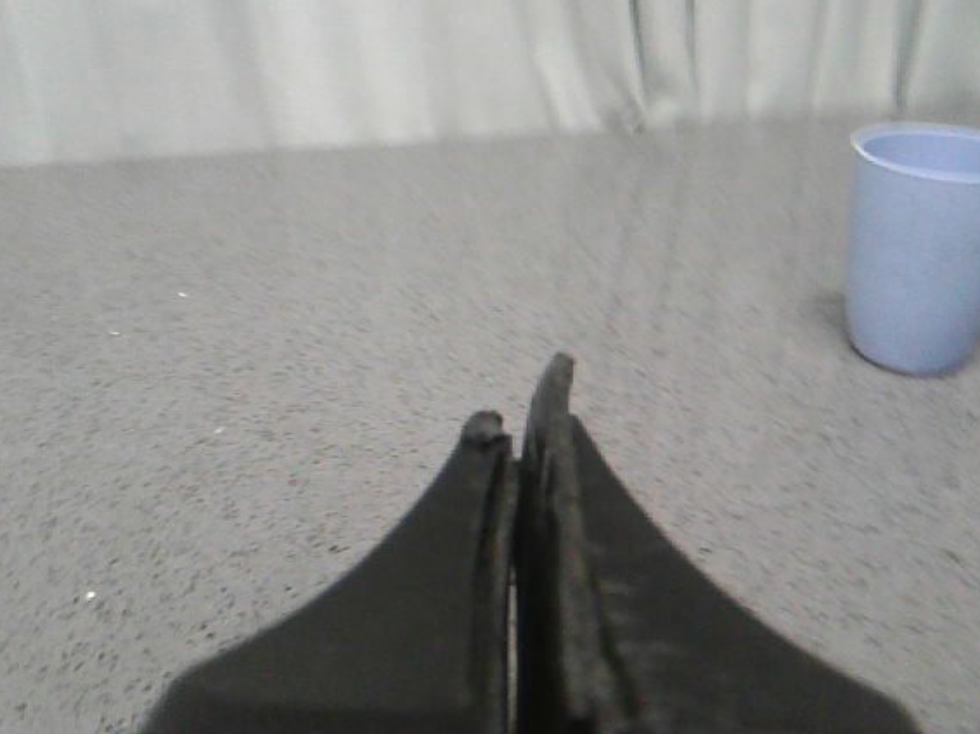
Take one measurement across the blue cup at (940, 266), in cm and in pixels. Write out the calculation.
Real span ≈ 12.2 cm
Edge pixels: (936, 372), (947, 126)
Span in the image = √((947 - 936)² + (372 - 126)²) = 246 px
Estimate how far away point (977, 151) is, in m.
0.417
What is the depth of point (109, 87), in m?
0.700
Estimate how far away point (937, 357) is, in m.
0.413
